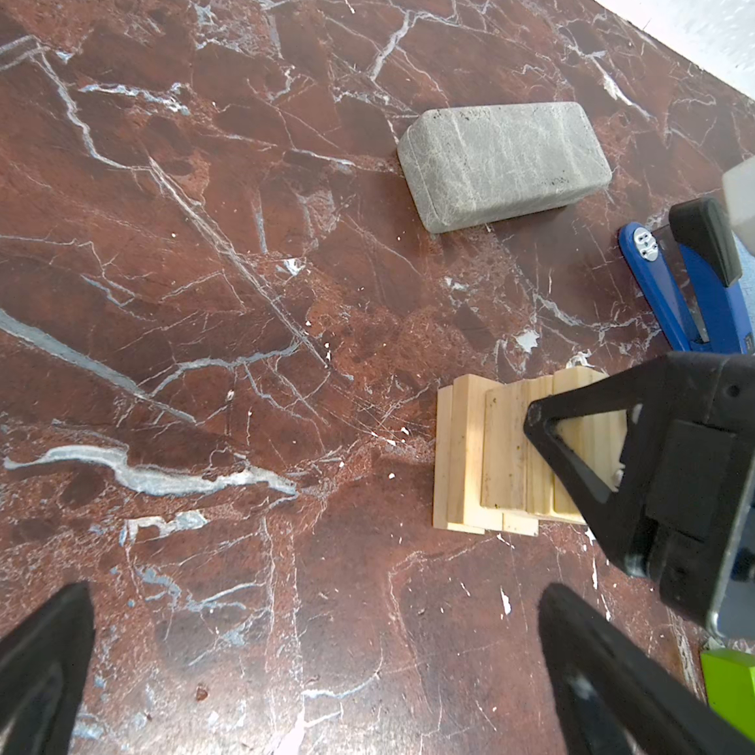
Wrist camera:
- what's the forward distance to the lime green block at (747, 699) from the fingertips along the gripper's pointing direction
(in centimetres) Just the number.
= 9.1
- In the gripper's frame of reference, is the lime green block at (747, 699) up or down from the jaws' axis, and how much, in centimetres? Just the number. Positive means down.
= +21.0
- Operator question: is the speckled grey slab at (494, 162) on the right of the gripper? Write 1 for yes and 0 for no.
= 1
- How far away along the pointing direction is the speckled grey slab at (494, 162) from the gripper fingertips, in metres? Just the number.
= 0.246
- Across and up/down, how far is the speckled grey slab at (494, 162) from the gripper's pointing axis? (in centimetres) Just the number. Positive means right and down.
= +11.7, -6.8
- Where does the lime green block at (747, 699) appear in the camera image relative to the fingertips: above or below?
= below
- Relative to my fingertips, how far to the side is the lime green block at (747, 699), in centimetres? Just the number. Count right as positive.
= +26.8
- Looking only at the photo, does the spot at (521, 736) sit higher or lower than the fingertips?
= lower
